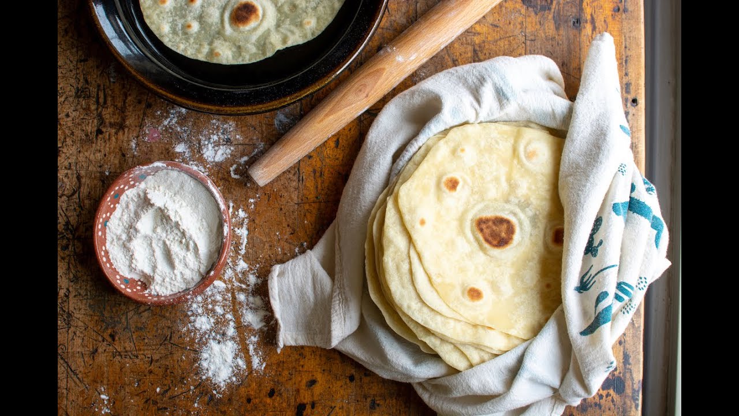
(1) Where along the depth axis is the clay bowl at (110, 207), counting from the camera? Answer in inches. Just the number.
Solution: 23.5
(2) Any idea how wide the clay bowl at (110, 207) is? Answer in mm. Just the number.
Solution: 119
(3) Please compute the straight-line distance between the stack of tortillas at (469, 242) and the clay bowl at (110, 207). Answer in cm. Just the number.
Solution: 31.0
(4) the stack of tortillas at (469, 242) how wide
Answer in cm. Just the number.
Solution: 19.7
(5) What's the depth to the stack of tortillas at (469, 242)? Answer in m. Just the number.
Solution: 0.574
